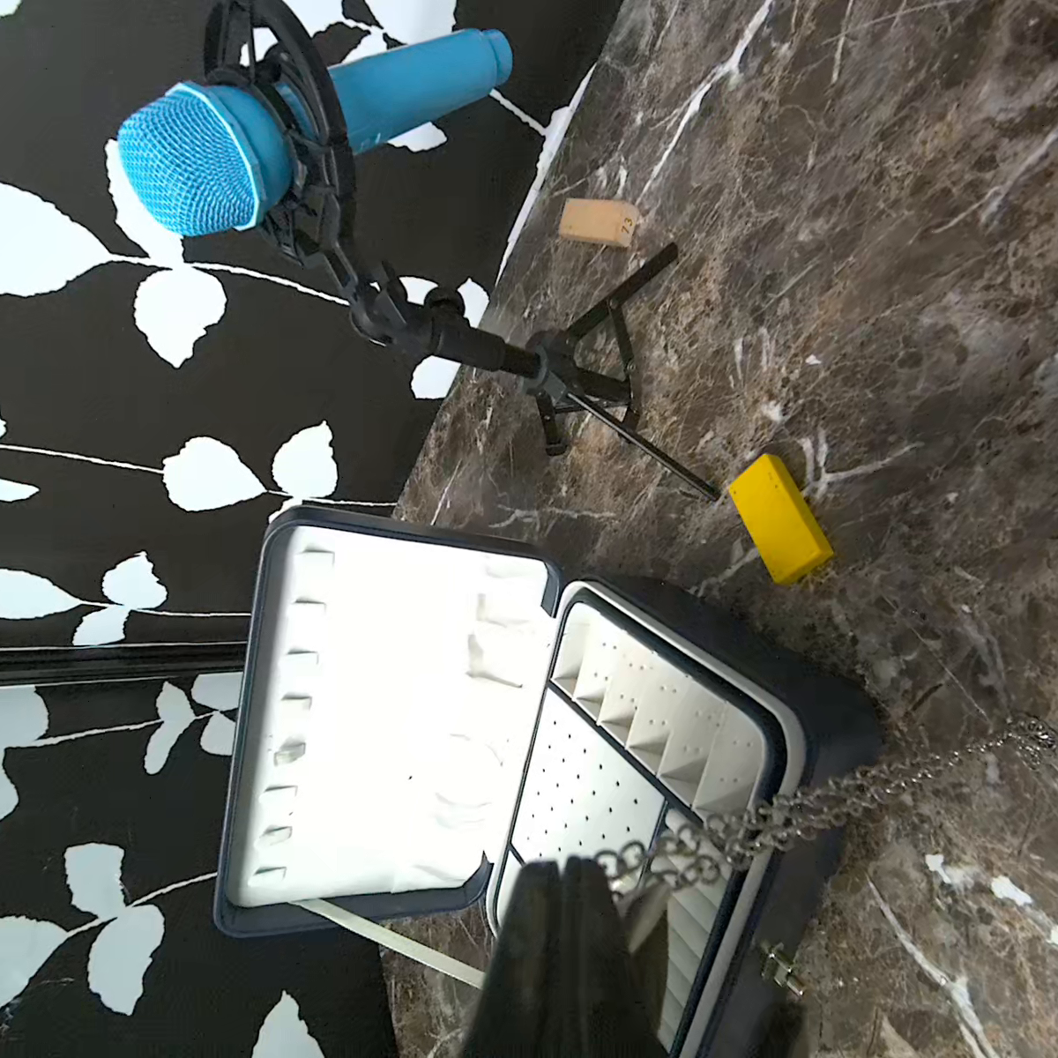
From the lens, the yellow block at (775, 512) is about 30.7 cm away.
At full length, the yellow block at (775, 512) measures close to 6.1 cm.
